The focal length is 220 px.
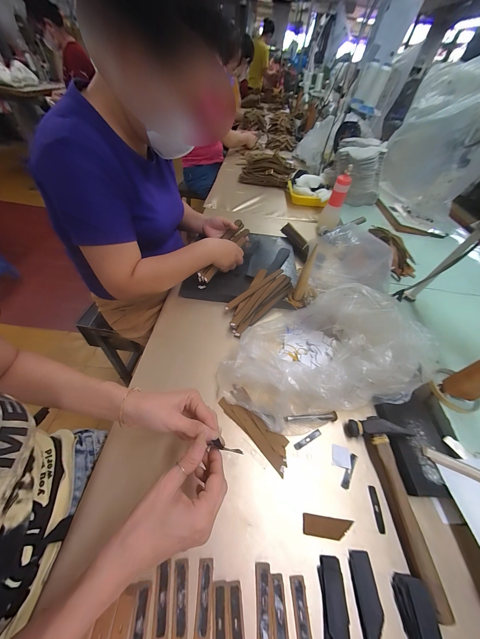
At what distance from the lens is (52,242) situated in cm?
181.8

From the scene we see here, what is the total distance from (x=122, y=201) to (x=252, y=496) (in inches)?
21.17

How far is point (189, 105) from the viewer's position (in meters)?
0.667

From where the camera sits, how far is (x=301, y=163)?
1.218 metres

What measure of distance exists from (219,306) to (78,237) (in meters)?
0.306

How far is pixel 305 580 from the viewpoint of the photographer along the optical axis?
0.270 m

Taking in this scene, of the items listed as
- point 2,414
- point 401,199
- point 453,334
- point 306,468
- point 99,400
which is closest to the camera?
point 2,414

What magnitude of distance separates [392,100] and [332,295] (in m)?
1.563

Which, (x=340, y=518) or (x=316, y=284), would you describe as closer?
(x=340, y=518)

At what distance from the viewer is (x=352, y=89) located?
980 mm

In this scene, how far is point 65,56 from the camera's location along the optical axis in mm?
1473

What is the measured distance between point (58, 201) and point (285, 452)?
0.580 metres

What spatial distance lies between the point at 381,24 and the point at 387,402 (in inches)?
45.15

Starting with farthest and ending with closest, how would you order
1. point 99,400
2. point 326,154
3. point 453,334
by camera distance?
1. point 326,154
2. point 453,334
3. point 99,400

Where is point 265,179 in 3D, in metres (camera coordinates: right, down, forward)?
(0.113, -0.626, 0.996)

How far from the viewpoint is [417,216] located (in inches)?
32.93

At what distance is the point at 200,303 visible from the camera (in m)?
0.545

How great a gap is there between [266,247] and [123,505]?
0.635 m

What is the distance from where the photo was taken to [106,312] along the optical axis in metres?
0.636

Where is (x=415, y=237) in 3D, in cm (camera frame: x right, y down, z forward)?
(61.8, -29.0, 78.9)

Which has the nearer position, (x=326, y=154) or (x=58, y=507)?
(x=58, y=507)

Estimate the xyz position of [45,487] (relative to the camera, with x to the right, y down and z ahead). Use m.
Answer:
(-0.248, 0.215, 0.285)

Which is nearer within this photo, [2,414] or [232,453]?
[2,414]
